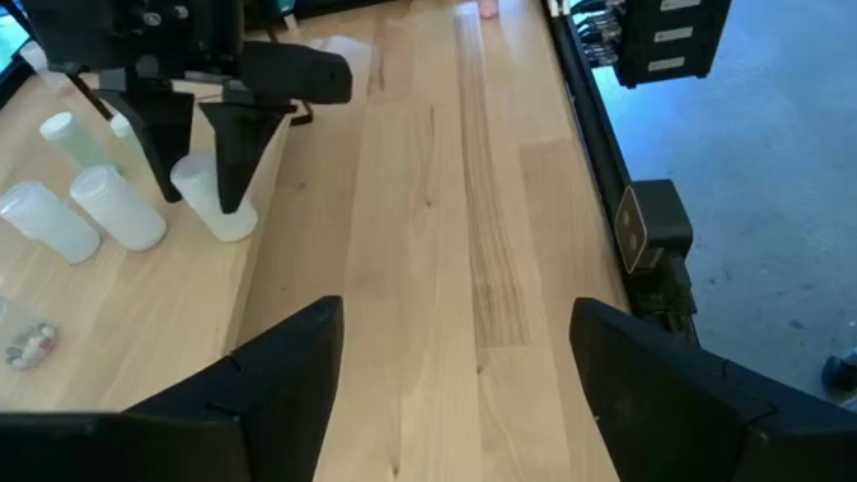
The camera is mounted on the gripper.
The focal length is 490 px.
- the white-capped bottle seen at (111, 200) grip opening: 3 cm.
